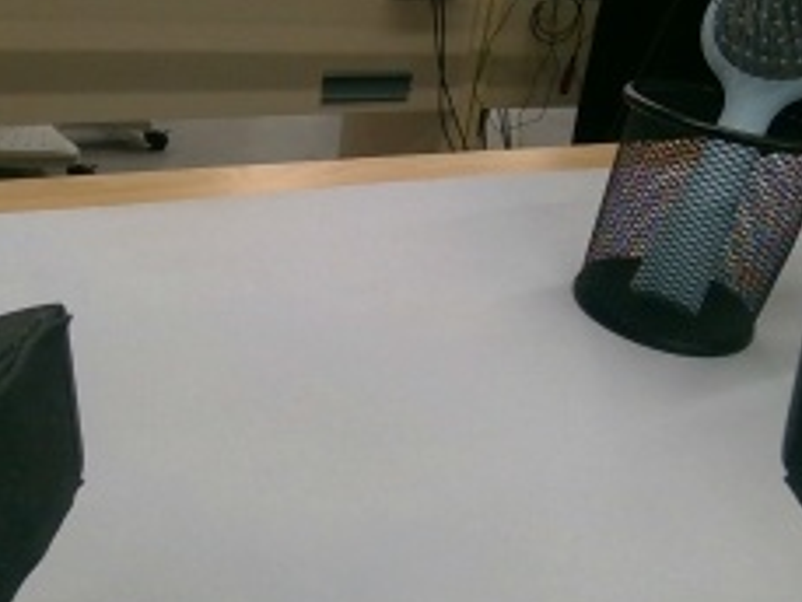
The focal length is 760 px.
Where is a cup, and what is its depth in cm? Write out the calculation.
Location: (642, 239)
Edges: (661, 349), (727, 132)
Apparent span = √((727 − 661)² + (349 − 132)²) = 227 px
True span ≈ 9.3 cm
Distance = focal length × true span ÷ apparent span = 760 × 9.3 ÷ 227 = 31.1 cm
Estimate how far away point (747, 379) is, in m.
0.310
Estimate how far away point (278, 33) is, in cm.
145.9
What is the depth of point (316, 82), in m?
1.546
